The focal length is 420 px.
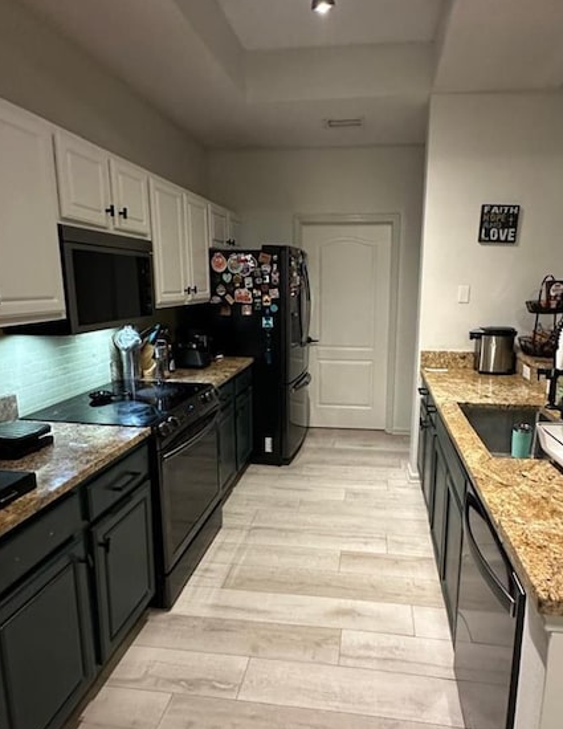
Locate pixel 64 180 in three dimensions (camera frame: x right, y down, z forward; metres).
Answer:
(-0.90, -0.78, 1.85)

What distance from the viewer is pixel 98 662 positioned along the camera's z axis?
166 cm

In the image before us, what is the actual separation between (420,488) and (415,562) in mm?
838

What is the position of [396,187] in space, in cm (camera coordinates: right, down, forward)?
(107, -163, 373)

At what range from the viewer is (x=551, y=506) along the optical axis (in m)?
1.06

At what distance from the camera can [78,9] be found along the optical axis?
1.98m

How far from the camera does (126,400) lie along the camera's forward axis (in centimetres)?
231

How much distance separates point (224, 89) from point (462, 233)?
1843mm

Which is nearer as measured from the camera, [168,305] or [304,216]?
[168,305]

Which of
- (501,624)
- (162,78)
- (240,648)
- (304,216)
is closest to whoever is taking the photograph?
(501,624)

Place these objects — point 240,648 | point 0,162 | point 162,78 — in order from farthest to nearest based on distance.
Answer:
point 162,78 > point 240,648 > point 0,162

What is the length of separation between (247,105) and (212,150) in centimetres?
116

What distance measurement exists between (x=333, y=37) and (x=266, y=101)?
0.57 metres

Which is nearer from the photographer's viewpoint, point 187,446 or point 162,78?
point 187,446

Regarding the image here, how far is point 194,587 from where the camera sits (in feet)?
7.36

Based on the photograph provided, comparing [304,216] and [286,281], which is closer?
[286,281]

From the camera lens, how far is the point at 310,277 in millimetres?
4128

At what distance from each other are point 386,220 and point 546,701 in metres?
3.67

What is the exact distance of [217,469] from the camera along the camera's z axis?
269cm

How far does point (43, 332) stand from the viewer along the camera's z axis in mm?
1989

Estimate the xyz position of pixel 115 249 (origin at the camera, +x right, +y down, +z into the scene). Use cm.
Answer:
(-82, -59, 222)

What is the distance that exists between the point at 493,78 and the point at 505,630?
282 centimetres

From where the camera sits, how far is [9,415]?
6.57 feet
